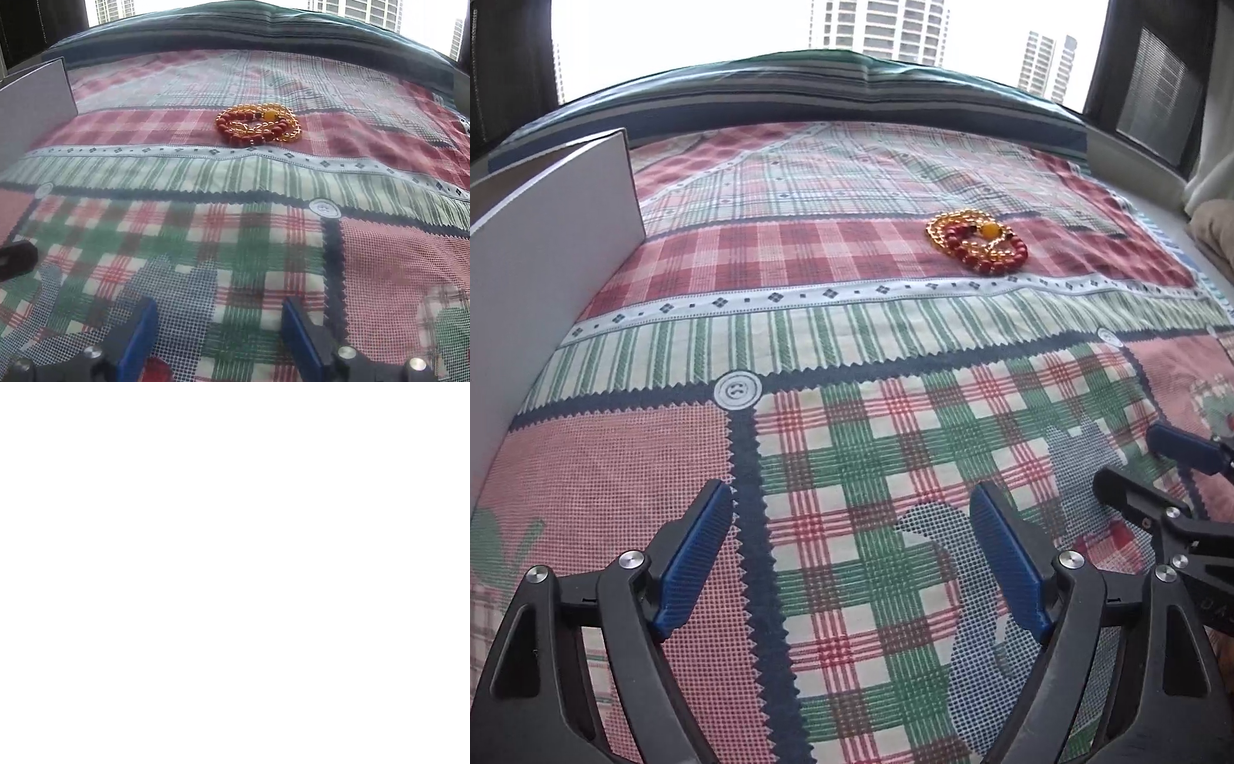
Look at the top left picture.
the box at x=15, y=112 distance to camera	23 cm
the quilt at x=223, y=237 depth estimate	15 cm
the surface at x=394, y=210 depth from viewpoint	17 cm
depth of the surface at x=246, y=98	33 cm
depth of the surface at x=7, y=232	16 cm
